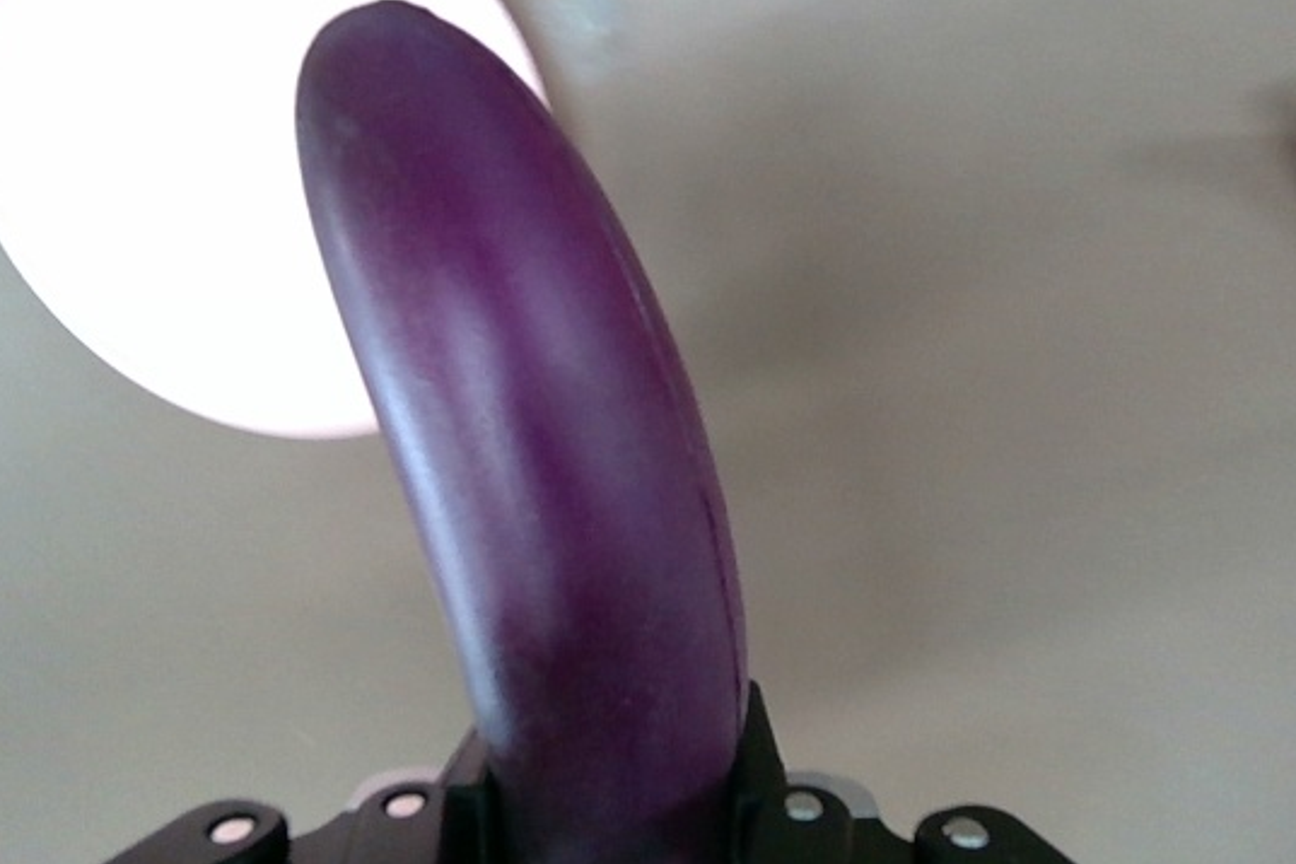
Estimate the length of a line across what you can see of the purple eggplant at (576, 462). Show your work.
True size: about 3.6 cm
Endpoints: (412, 508), (701, 428)
Apparent size = sqrt((701 - 412)^2 + (508 - 428)^2) = 300 px
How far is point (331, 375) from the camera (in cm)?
35.7
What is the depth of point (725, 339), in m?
0.360
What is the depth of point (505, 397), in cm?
10.1
